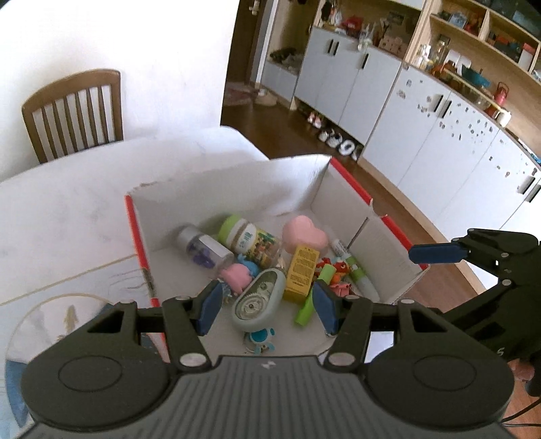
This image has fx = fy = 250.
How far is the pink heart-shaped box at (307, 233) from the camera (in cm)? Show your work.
Real span ~ 6.3 cm
Edge pixels: (282, 235), (325, 232)
Span in pixels = sqrt((325 - 282)**2 + (235 - 232)**2) = 43 px
Distance = focal length * real span / span in pixels = 250 * 6.3 / 43 = 36.6 cm
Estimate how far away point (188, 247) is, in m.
0.296
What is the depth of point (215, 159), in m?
0.473
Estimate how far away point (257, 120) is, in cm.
223.5
